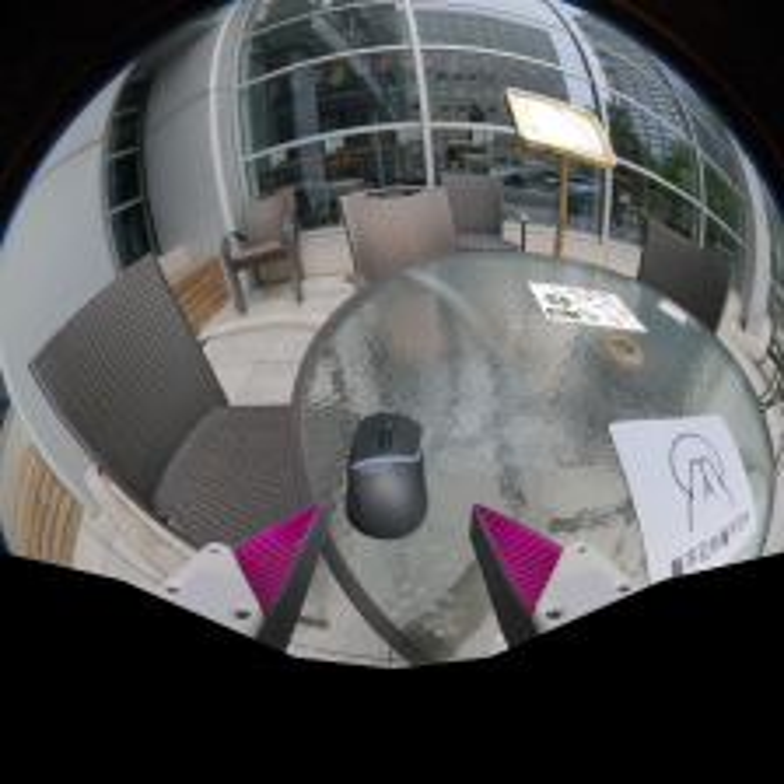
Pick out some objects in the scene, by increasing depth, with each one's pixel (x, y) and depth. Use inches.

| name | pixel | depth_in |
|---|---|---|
| black computer mouse | [386, 488] | 8.3 |
| colorful printed paper | [600, 309] | 17.9 |
| brown wicker chair | [390, 229] | 45.5 |
| brown wicker chair | [477, 201] | 79.1 |
| wooden bench | [201, 292] | 89.8 |
| brown wicker chair | [271, 232] | 93.4 |

